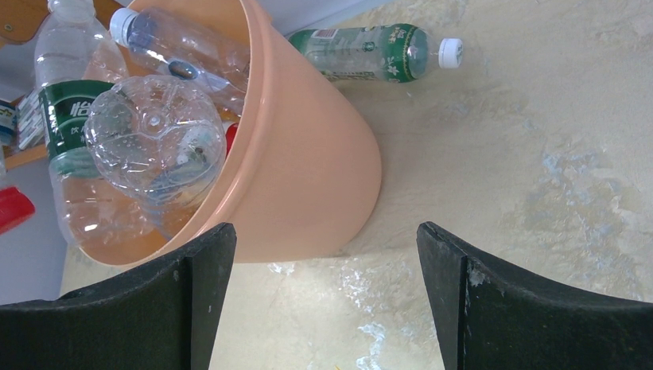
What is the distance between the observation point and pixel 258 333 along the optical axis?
1.513 feet

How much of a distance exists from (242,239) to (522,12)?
376mm

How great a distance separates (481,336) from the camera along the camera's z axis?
0.087 metres

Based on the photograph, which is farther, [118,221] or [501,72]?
[501,72]

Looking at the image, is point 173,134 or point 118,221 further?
point 118,221

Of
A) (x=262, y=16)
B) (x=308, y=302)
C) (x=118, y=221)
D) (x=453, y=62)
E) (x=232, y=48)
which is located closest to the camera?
(x=262, y=16)

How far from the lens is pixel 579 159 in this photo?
31.6 centimetres

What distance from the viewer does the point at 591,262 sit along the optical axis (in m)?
0.295

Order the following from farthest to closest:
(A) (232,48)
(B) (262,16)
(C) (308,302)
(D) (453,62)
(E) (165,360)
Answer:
(C) (308,302) → (D) (453,62) → (A) (232,48) → (B) (262,16) → (E) (165,360)

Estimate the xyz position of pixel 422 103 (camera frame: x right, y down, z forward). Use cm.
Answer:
(11.4, -9.6, 40.8)

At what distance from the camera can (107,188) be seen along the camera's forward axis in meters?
0.253

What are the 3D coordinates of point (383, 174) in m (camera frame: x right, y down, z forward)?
(0.069, -0.012, 0.416)

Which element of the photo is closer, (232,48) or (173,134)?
(173,134)

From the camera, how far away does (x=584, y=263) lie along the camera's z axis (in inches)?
11.71

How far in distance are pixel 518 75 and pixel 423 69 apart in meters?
0.098

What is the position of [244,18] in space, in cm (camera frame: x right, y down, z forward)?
(-6.6, -13.4, 27.8)

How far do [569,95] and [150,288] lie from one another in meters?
0.391

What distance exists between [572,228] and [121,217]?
0.384m

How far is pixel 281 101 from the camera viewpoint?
0.724 ft

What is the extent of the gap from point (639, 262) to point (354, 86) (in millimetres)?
350

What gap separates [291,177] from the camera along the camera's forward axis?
0.245 metres

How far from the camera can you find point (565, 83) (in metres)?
0.335

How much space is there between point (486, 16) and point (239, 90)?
0.299 m
